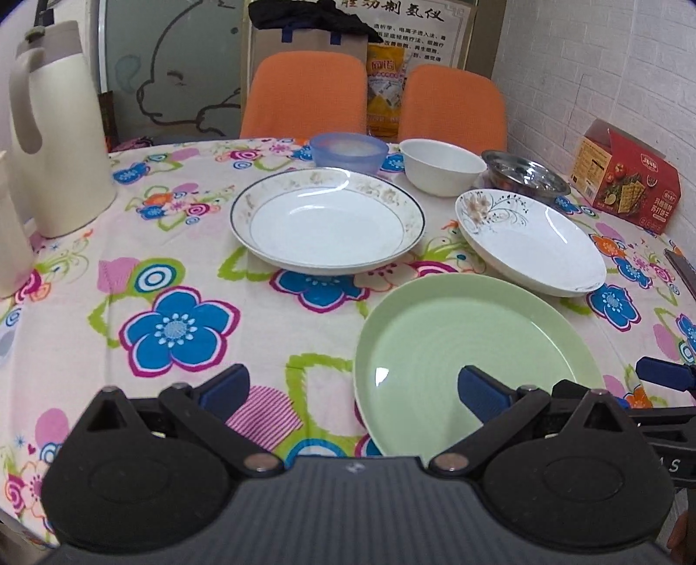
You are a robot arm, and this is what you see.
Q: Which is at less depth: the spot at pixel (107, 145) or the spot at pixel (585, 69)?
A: Between the spot at pixel (585, 69) and the spot at pixel (107, 145), the nearer to the camera turns out to be the spot at pixel (585, 69).
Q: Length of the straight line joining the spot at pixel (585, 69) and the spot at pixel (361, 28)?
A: Measured point to point, the spot at pixel (585, 69) and the spot at pixel (361, 28) are 0.769 m apart.
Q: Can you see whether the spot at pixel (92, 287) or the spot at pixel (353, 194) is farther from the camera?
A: Of the spot at pixel (92, 287) and the spot at pixel (353, 194), the camera is farther from the spot at pixel (353, 194).
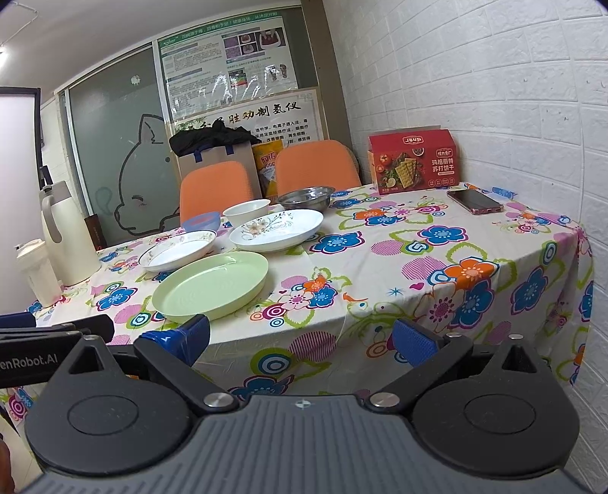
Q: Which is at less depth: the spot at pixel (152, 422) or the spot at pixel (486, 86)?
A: Between the spot at pixel (486, 86) and the spot at pixel (152, 422), the nearer to the camera turns out to be the spot at pixel (152, 422).
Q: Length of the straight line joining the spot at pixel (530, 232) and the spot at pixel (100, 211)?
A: Measured point to point, the spot at pixel (530, 232) and the spot at pixel (100, 211) are 2.236 m apart.
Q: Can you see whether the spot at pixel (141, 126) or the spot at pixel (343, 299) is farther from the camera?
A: Of the spot at pixel (141, 126) and the spot at pixel (343, 299), the camera is farther from the spot at pixel (141, 126).
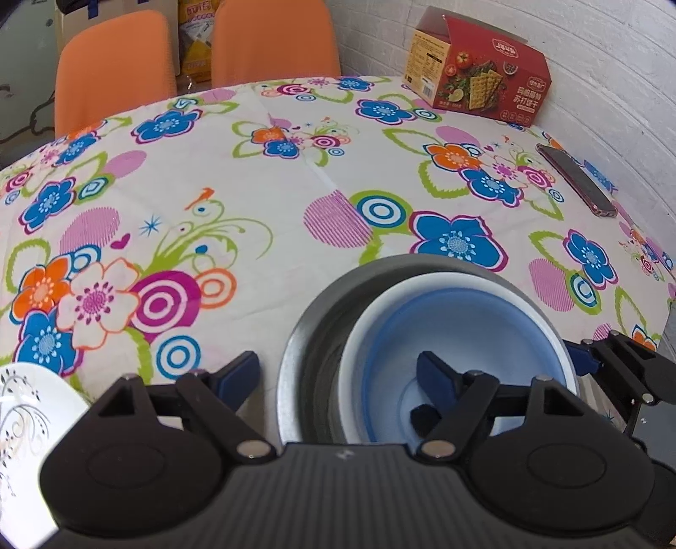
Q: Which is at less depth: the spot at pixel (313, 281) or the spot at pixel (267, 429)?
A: Between the spot at pixel (267, 429) and the spot at pixel (313, 281), the nearer to the camera turns out to be the spot at pixel (267, 429).
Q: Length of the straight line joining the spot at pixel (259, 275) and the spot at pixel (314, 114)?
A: Measured point to point, the spot at pixel (259, 275) and the spot at pixel (314, 114) are 0.246 m apart.
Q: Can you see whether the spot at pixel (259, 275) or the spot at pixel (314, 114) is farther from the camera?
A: Of the spot at pixel (259, 275) and the spot at pixel (314, 114), the camera is farther from the spot at pixel (314, 114).
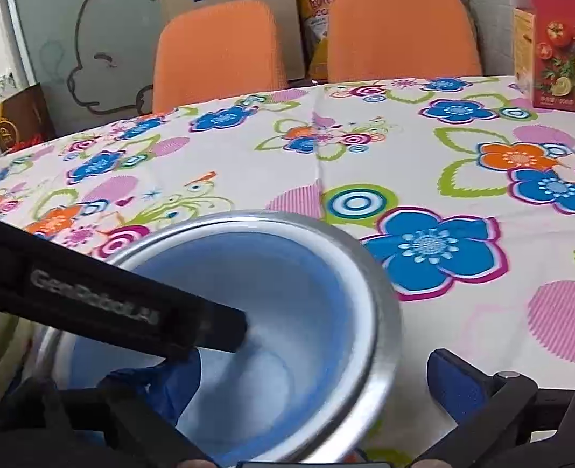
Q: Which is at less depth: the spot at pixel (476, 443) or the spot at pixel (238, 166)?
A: Between the spot at pixel (238, 166) and the spot at pixel (476, 443), the nearer to the camera turns out to be the spot at pixel (476, 443).
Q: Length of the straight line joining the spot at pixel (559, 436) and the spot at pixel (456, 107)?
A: Measured point to point, the spot at pixel (559, 436) and the spot at pixel (456, 107) are 0.414 m apart.
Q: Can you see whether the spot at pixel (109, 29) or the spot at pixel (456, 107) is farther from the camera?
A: Of the spot at pixel (109, 29) and the spot at pixel (456, 107), the camera is farther from the spot at pixel (109, 29).
